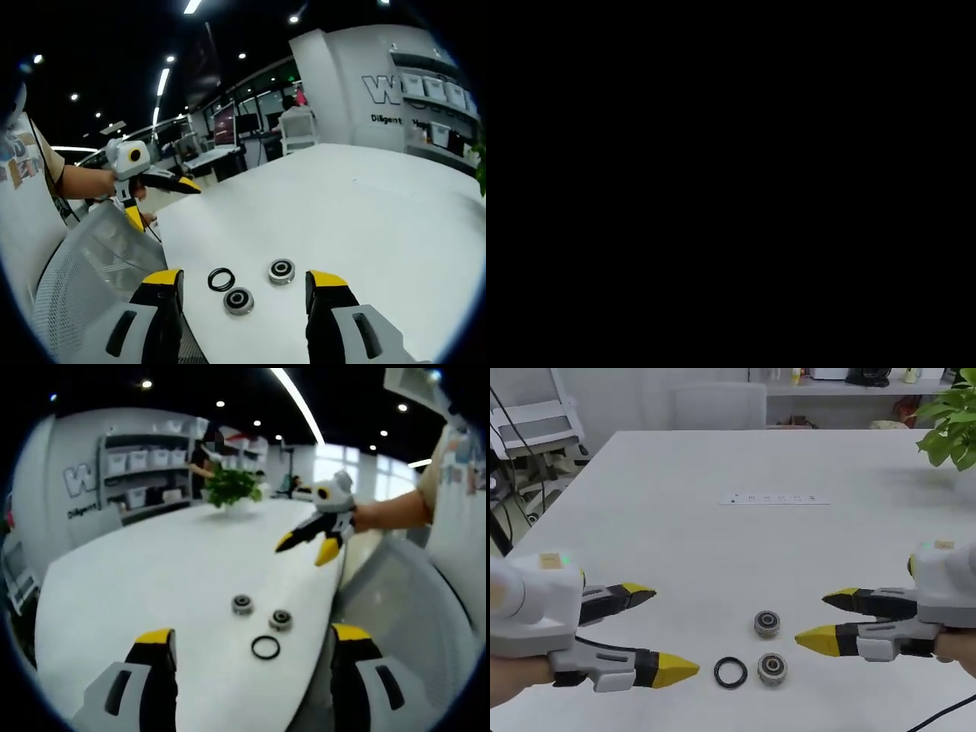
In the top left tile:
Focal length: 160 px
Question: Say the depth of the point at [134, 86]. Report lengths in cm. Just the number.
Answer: 211.4

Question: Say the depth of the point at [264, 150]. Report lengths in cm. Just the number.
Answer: 222.4

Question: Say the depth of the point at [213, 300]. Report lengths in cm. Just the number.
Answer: 20.6

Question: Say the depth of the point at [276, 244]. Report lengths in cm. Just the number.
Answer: 29.8

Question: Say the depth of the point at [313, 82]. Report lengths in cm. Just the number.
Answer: 184.3

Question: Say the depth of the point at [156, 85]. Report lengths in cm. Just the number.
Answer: 253.9

